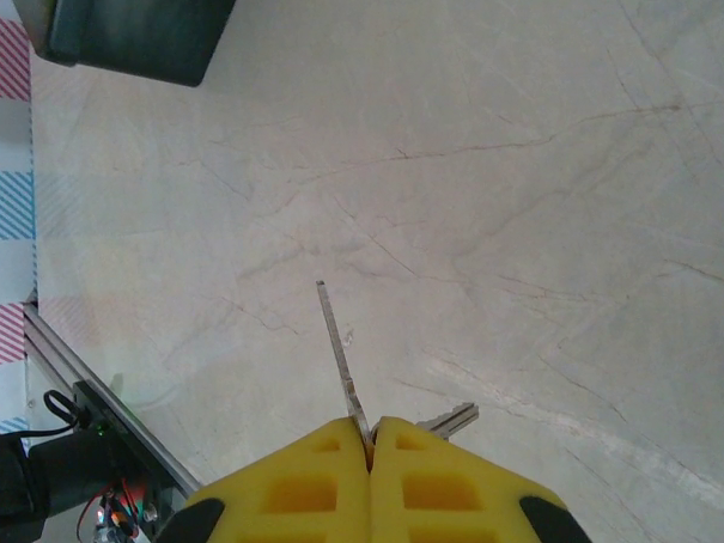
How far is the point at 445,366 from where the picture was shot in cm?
19.5

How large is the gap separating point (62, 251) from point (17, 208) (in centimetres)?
16.1

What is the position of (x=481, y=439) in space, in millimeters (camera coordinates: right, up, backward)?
(48, -67, -188)

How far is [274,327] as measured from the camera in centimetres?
27.0

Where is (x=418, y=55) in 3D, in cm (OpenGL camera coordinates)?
(2.3, 8.7, -18.9)

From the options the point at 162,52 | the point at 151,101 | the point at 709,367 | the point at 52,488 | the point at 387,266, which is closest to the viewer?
the point at 709,367

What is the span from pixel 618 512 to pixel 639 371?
0.164ft

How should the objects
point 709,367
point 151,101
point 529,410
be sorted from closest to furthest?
point 709,367, point 529,410, point 151,101

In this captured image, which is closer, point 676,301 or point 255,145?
point 676,301

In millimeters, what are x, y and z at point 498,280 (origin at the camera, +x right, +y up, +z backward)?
(51, -3, -176)

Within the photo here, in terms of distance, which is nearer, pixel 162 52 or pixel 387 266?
pixel 387 266

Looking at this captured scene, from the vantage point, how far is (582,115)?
15.1 cm

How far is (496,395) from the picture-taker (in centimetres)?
18.2

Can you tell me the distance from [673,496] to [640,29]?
0.143 metres

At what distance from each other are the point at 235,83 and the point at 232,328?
14.8 cm

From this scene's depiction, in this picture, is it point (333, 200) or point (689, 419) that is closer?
point (689, 419)

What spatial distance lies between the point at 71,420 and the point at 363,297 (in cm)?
42.8

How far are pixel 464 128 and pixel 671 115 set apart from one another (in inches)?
2.67

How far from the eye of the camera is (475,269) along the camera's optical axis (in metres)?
0.182

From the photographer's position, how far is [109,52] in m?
0.246

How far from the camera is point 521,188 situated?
167 millimetres

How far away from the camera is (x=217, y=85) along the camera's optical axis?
283 mm

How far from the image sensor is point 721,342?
13.3cm
